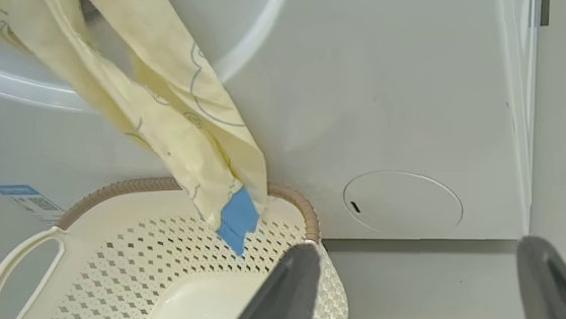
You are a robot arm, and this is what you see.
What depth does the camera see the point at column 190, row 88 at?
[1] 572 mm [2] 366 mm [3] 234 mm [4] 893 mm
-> 2
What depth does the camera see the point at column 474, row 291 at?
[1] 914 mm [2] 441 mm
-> 2
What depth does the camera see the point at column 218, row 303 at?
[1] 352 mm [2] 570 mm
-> 2
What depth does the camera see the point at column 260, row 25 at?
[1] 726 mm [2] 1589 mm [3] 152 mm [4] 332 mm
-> 4
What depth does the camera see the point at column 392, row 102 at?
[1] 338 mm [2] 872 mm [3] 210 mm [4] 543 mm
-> 1
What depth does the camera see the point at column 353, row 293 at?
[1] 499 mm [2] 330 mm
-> 1
